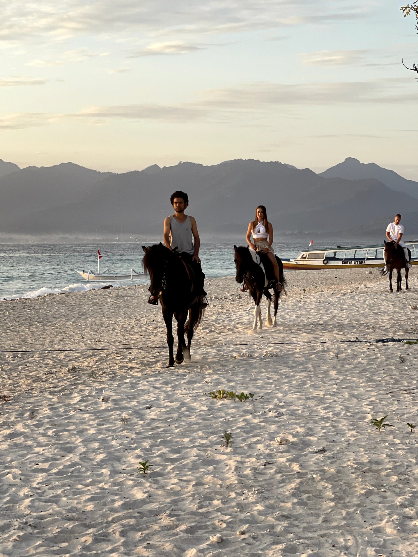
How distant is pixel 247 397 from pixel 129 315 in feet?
40.3

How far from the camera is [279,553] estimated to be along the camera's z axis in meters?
4.14

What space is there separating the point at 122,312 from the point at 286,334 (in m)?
8.89

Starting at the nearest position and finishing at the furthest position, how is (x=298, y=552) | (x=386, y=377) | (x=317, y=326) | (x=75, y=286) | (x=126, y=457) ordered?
(x=298, y=552)
(x=126, y=457)
(x=386, y=377)
(x=317, y=326)
(x=75, y=286)

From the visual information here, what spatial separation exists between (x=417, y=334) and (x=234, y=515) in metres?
9.24

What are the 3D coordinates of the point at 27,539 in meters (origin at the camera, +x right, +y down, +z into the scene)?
(-1.36, 1.96, 4.34)

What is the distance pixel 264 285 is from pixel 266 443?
7177 mm

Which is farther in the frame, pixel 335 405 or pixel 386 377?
pixel 386 377

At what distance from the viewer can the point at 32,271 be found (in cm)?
6495

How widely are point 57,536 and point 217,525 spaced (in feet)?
4.02

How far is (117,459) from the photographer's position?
5964 millimetres

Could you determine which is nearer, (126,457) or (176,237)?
(126,457)

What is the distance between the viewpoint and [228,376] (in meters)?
9.40

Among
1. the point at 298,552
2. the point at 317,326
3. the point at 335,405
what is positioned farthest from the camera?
the point at 317,326

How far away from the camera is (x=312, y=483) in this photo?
5.33 m

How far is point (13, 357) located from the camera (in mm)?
12159

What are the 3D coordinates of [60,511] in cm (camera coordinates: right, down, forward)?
(-122, 192, 477)

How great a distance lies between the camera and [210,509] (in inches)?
190

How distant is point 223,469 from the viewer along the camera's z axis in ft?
18.5

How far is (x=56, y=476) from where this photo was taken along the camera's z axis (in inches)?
217

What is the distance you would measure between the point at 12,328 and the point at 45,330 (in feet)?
4.21

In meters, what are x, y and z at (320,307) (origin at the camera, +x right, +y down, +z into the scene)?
(3.39, 0.88, 17.71)

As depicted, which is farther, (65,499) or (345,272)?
(345,272)
